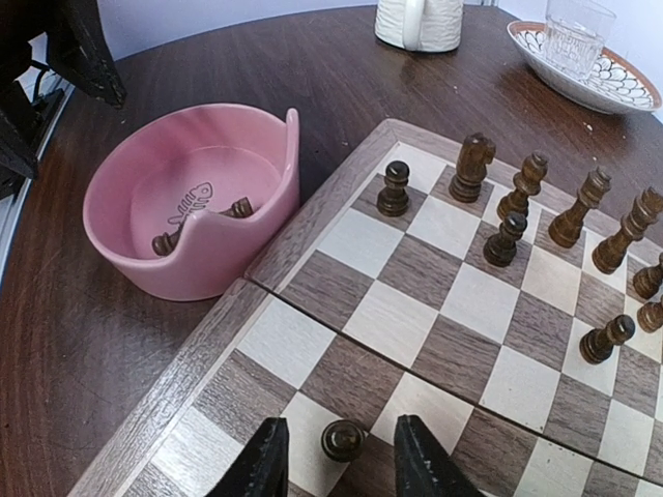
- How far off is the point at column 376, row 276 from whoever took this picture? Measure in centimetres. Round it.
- 15 centimetres
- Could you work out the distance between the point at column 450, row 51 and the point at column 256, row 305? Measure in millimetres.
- 363 millimetres
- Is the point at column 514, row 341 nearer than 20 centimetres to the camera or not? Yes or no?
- yes
